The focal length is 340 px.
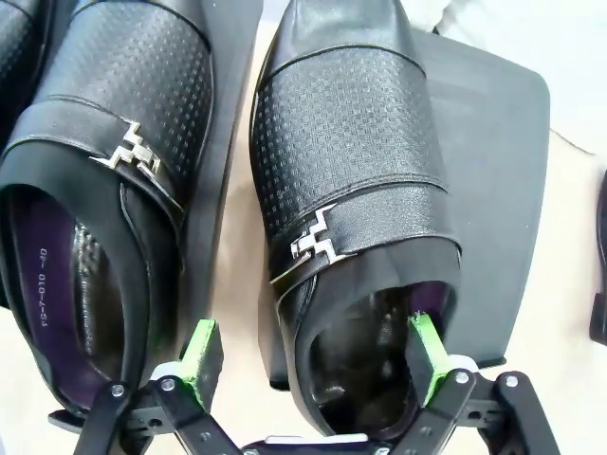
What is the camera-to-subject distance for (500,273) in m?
0.239

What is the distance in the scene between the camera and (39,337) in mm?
119

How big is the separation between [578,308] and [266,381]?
1.367ft

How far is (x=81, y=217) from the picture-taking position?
0.324ft

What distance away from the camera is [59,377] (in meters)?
0.116

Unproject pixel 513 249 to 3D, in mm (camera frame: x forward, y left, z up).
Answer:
(236, -167, -15)

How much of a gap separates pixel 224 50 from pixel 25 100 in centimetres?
13.6

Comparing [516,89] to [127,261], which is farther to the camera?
[516,89]

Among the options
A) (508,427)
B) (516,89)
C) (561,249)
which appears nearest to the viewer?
(508,427)

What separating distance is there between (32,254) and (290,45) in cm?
16.2

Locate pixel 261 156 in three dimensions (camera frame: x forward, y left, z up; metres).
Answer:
(0.164, 0.020, 0.036)

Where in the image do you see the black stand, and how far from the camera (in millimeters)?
(503, 190), 223 millimeters

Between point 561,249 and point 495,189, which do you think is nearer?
point 495,189

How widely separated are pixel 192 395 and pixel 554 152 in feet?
1.537

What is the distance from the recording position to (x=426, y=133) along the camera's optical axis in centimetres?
14.8

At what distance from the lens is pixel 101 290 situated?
0.153 m

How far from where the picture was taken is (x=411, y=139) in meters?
0.141

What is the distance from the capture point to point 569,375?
0.349 m
